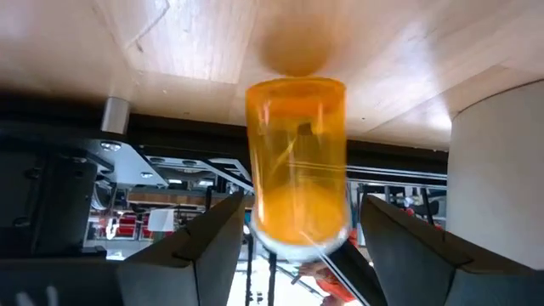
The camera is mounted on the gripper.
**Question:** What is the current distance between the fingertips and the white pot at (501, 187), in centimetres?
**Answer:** 9.8 cm.

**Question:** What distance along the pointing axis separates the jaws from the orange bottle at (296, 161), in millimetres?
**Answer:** 8 mm.

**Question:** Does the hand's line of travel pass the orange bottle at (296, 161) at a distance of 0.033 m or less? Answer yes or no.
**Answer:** Yes.

